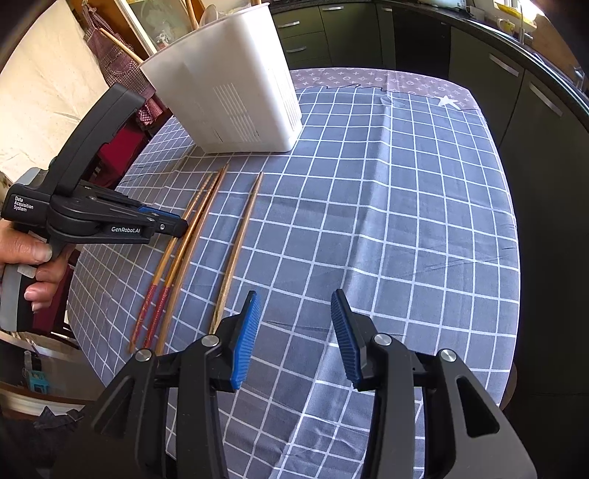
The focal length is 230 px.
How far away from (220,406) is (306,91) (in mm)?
392

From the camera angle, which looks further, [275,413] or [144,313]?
[144,313]

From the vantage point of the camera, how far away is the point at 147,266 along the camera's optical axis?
218mm

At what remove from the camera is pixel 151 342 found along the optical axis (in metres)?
0.176

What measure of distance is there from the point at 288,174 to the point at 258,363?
170mm

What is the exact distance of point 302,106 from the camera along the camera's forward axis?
0.885 ft

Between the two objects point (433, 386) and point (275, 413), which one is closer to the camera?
point (433, 386)

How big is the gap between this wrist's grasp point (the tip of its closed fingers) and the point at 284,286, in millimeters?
40

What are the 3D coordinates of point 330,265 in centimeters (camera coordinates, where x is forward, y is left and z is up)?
(16.7, -2.8, -1.6)

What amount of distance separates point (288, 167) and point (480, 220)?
7.57 inches

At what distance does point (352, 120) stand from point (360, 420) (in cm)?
28.9

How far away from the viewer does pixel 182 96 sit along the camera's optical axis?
17.9 centimetres

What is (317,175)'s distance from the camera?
207 millimetres

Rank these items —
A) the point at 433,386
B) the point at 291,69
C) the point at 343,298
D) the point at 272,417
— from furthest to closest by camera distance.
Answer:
the point at 291,69 > the point at 272,417 > the point at 343,298 > the point at 433,386

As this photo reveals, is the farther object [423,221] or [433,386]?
[423,221]

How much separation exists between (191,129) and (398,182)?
23.9 centimetres

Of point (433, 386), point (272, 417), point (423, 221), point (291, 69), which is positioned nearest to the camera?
point (433, 386)

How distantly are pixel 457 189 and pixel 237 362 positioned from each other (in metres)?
0.213

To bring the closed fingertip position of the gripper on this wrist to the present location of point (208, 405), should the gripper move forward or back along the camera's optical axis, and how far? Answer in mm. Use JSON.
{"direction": "back", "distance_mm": 82}

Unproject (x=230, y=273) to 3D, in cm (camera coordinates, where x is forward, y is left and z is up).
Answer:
(18.1, 5.1, -2.5)

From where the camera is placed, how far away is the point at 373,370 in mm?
64

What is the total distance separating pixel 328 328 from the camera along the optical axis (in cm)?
14.7

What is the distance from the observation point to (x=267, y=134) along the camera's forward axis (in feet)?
0.695

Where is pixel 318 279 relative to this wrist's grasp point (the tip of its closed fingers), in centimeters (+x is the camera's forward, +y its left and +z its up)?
(3.5, -1.8, 1.0)

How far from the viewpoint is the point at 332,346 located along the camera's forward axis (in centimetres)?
14.1

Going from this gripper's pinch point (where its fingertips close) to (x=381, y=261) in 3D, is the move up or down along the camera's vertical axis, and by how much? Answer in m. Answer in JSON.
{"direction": "up", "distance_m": 0.023}

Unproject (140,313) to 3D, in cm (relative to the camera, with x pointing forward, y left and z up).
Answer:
(19.0, 16.0, -7.3)
